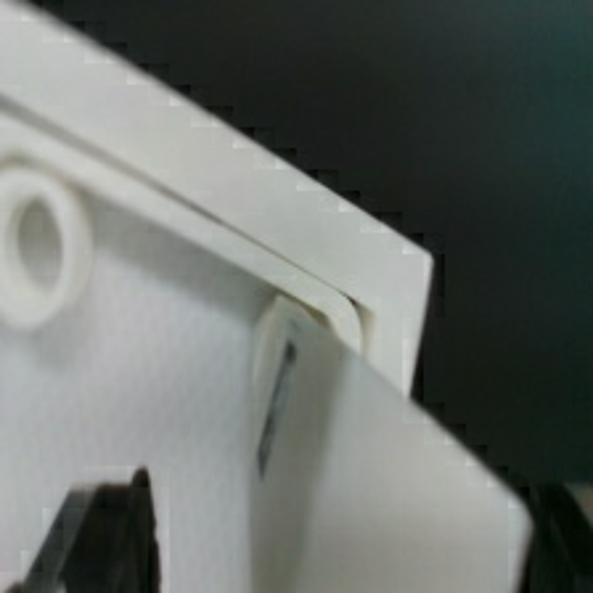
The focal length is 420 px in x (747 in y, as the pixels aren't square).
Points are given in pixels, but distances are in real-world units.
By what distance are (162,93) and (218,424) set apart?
0.281 feet

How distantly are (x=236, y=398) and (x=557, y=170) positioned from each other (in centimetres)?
17.3

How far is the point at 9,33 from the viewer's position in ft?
0.473

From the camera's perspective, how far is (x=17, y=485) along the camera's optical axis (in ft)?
0.591

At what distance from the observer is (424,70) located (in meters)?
0.199

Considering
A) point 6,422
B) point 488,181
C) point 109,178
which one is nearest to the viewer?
point 109,178

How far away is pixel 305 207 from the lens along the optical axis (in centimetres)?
16.7

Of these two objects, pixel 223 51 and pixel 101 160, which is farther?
pixel 223 51

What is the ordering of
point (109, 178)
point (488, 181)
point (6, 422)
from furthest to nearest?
point (488, 181)
point (6, 422)
point (109, 178)

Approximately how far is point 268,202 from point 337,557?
0.113 metres

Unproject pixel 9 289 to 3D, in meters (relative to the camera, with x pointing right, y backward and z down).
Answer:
(-0.109, -0.156, 0.000)

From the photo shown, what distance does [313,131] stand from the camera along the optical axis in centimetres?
19.2

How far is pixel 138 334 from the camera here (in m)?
0.185

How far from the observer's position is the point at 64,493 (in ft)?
0.604

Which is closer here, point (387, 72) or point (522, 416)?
point (387, 72)

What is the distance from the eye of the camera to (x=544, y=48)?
20.9 cm

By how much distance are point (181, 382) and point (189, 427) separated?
0.012m

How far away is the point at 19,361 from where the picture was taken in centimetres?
17.7

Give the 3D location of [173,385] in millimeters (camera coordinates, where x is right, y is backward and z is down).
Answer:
(-57, -188, 24)

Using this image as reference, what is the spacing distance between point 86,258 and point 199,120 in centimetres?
5.7

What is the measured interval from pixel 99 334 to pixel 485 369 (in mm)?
185

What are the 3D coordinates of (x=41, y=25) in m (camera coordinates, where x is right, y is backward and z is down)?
(-0.090, -0.145, -0.052)

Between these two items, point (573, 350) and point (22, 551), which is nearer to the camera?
point (22, 551)
